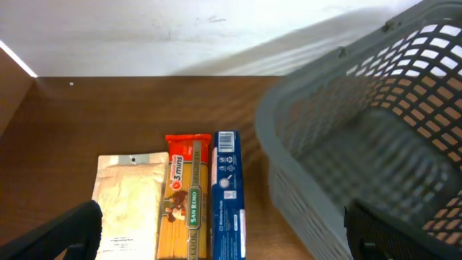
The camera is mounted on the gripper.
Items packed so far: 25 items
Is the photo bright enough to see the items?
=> Yes, the items on the table are lit well enough to see clearly.
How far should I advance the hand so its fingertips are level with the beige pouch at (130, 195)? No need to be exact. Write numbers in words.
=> twenty-nine centimetres
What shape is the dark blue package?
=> A long, narrow rectangle
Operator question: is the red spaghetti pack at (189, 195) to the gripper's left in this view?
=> yes
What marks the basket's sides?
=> The sides have rows of rounded holes.
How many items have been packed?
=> 25 items have been packed so far.
